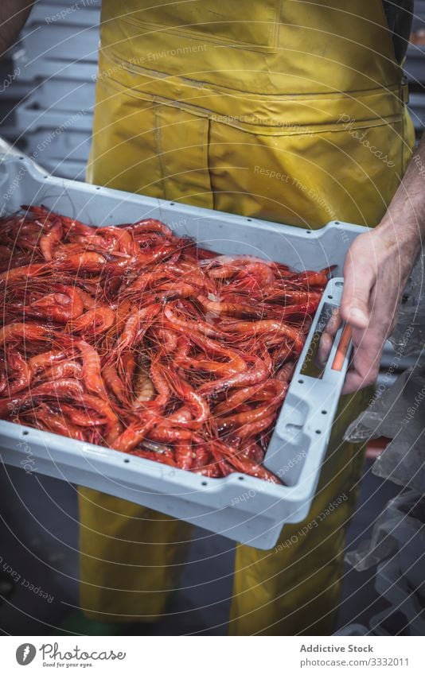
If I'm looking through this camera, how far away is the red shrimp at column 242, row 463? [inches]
43.4in

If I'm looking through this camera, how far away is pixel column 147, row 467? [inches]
40.7in

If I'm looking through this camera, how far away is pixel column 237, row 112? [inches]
52.8in

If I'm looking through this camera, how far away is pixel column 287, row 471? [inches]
42.9in

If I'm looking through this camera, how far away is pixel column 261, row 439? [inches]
44.7in

